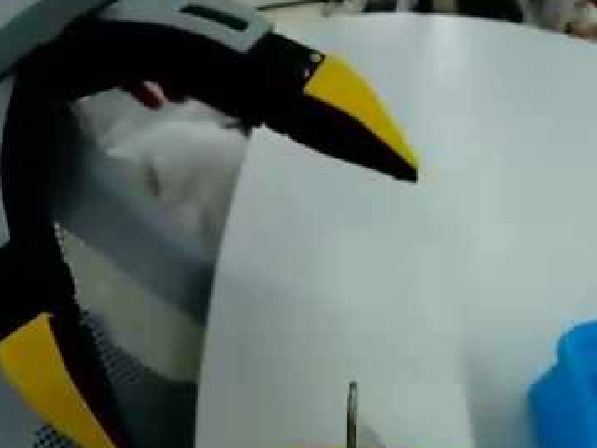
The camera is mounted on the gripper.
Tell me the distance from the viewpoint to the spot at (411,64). 14.6 inches
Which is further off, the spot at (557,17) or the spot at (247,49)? the spot at (557,17)
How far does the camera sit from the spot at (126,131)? 30.5 inches
